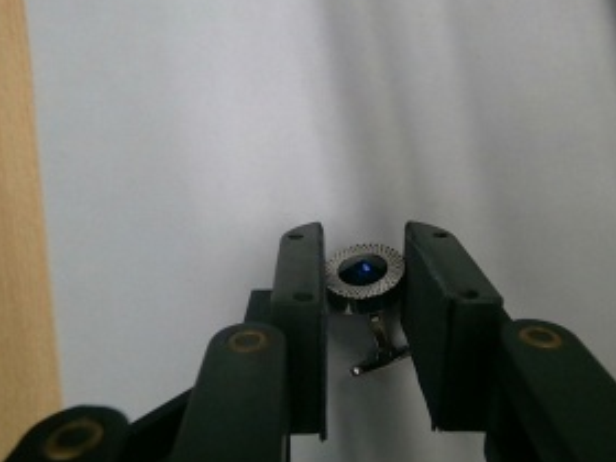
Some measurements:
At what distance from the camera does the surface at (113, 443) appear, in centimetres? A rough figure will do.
5 cm
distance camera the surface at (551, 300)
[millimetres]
109 mm
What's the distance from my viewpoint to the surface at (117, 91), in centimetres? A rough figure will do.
12 cm
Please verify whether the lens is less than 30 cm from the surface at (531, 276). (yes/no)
yes
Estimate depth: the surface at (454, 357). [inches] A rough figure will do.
3 in
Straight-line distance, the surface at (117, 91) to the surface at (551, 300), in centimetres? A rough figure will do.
12 cm
